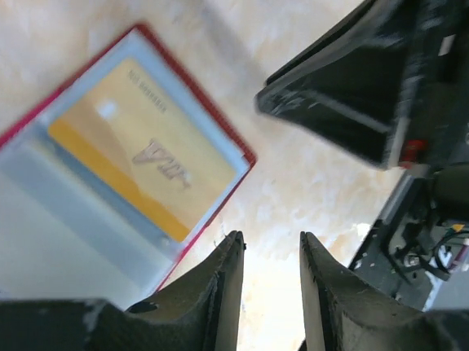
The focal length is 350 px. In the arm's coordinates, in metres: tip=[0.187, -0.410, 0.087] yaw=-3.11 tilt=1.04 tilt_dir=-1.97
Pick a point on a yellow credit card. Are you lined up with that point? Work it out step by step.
Yellow credit card: at (126, 132)
Going straight down, the gripper lands at: (198, 231)
Offset right in the picture ≈ -0.044 m
Offset up in the picture ≈ 0.052 m
Picture right, in the arm's axes = (cos(yaw), sin(yaw)) = (cos(-3.11), sin(-3.11)) = (-1.000, -0.032)
Picture up, in the arm's axes = (-sin(yaw), cos(yaw)) = (0.032, -1.000)
Move = offset right × picture right + offset up × picture up = -0.044 × (-1.000, -0.032) + 0.052 × (0.032, -1.000) = (0.046, -0.051) m
Target = tip + move = (0.187, -0.410) + (0.046, -0.051) = (0.233, -0.461) m
Length of the move = √(0.046² + (-0.051)²) = 0.069 m
Lined up (within 0.02 m)? 0.069 ≥ 0.02, so no
